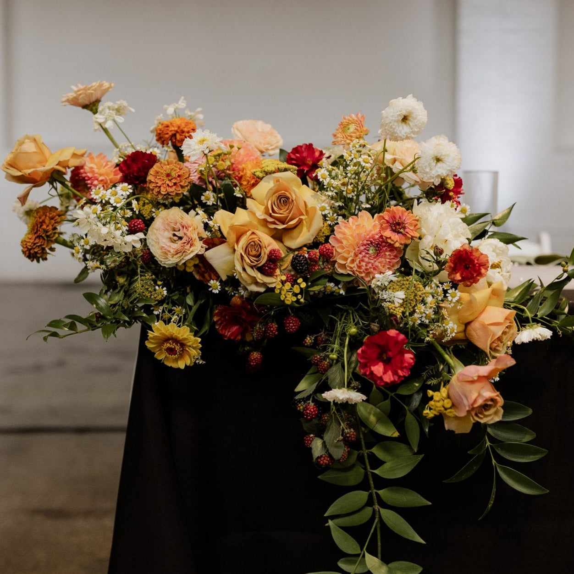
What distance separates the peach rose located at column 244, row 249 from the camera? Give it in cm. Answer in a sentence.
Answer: It's 107.0 centimetres away.
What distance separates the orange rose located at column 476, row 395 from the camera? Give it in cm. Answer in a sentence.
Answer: It's 97.7 centimetres away.
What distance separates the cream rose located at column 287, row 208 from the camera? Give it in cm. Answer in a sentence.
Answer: It's 108.0 centimetres away.
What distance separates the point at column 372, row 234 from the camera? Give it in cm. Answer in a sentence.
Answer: It's 107.3 centimetres away.
